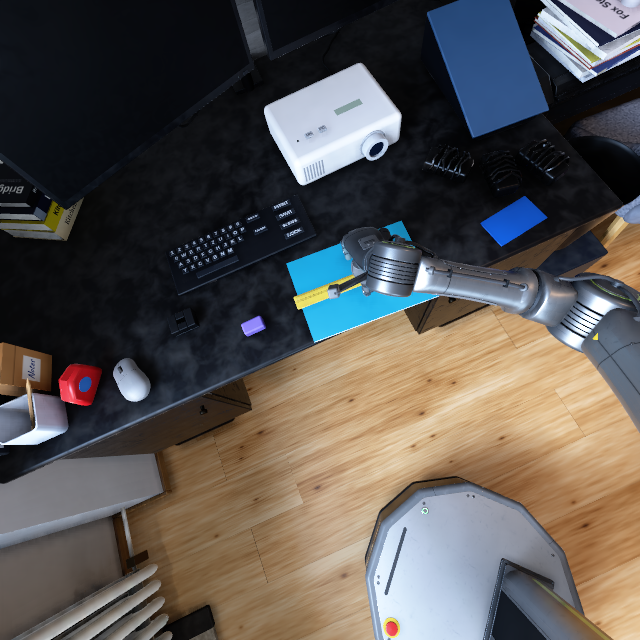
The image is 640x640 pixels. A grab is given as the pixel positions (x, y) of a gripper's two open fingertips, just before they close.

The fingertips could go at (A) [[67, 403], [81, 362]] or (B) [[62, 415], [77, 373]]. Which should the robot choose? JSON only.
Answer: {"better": "A", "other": "finger_hits_object"}

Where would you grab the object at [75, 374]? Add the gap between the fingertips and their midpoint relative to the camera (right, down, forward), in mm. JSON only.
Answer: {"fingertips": [[70, 404], [80, 362]], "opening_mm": 90, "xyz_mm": [-530, 138, 776]}

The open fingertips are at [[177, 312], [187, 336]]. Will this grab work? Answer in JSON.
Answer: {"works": true}

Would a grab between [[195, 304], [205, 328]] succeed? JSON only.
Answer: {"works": false, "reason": "slips"}

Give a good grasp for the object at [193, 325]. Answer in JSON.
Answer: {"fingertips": [[180, 309], [187, 338]]}

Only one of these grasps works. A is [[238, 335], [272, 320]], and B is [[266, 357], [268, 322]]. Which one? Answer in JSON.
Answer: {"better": "A", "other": "slips"}

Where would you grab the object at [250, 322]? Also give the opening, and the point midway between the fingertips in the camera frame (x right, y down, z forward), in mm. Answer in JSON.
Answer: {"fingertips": [[250, 317], [258, 336]], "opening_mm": 52, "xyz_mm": [-150, 16, 821]}

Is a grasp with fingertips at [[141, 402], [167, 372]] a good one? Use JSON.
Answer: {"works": false, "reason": "slips"}

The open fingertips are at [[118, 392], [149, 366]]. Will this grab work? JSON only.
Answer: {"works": true}

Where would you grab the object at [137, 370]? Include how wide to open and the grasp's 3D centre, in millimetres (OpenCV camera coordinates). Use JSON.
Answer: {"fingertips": [[127, 401], [142, 362]], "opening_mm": 90, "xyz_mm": [-419, 140, 809]}

